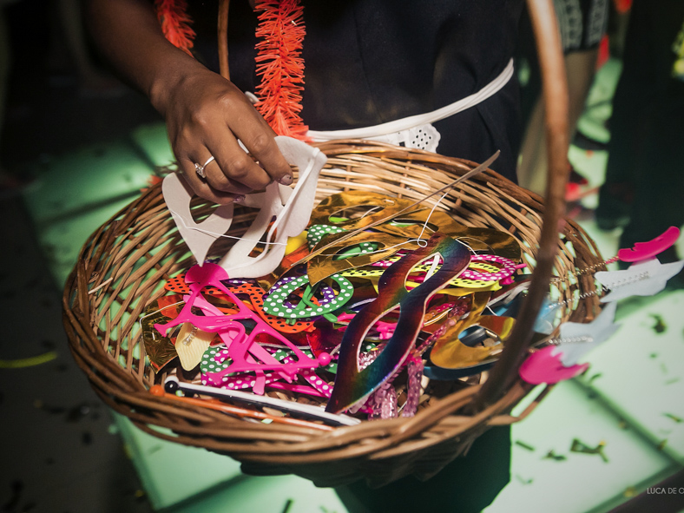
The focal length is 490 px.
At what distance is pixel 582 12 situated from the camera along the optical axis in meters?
1.11

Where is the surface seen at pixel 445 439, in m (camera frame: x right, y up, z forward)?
(0.08, -0.13, 0.36)

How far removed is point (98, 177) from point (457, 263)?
1729 millimetres

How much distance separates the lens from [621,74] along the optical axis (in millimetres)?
1419

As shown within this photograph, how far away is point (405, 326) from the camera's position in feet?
1.56

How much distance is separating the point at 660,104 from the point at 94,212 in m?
1.76

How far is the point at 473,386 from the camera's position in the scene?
1.22ft

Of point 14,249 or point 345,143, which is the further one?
point 14,249

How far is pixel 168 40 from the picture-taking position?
2.06 feet

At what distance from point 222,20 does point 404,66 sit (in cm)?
22

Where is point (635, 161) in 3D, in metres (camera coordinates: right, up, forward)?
(0.87, 0.28, 1.44)

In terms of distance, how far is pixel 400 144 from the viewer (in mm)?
700

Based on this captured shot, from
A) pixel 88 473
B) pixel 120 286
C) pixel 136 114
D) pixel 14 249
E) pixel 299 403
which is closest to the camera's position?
pixel 299 403

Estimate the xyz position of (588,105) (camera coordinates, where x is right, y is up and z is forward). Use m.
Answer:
(1.06, 0.65, 2.12)

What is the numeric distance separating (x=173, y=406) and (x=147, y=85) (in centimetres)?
38

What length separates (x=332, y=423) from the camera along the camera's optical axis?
0.45 metres

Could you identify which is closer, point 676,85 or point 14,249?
point 676,85

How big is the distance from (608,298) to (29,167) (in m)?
2.21

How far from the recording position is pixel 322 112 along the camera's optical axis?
2.24 ft

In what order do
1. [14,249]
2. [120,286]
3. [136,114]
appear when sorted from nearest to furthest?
[120,286], [14,249], [136,114]

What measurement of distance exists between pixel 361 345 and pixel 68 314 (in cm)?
30

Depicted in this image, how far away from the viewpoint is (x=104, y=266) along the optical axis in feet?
1.90

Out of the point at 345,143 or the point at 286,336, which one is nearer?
the point at 286,336
